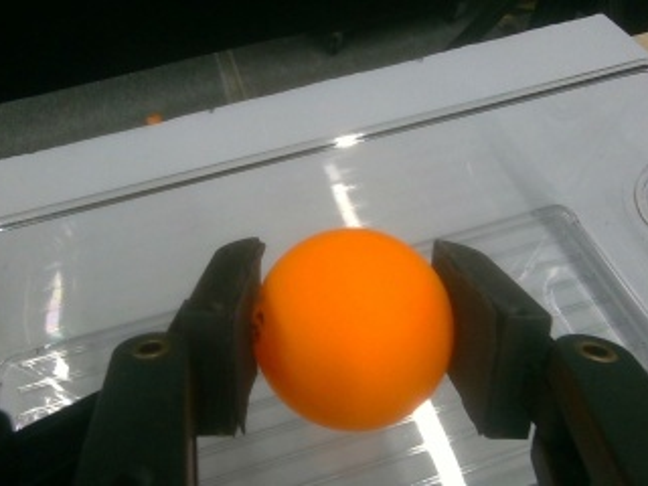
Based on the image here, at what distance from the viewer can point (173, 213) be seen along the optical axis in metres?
0.201

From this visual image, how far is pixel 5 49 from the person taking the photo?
3.268 feet

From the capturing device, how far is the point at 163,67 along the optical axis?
125.7cm

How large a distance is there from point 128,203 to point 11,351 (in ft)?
0.315

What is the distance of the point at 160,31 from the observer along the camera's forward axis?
1.092 m

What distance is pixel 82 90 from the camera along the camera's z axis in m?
1.214

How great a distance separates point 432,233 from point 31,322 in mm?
171

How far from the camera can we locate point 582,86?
141 millimetres

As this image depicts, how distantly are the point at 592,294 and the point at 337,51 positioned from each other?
1.274m

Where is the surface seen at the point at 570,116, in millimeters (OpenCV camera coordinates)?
(83, -43, 152)

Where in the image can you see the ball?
(353, 327)

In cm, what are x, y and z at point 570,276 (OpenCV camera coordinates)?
(10.0, 1.4, 18.3)

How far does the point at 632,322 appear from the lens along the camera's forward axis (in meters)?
0.172

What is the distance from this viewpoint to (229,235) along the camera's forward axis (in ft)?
0.640

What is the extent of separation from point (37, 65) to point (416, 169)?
1.206 metres

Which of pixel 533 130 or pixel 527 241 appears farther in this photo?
pixel 533 130

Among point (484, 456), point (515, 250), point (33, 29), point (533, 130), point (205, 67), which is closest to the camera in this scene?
point (484, 456)

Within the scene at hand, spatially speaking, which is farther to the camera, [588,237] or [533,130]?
[533,130]
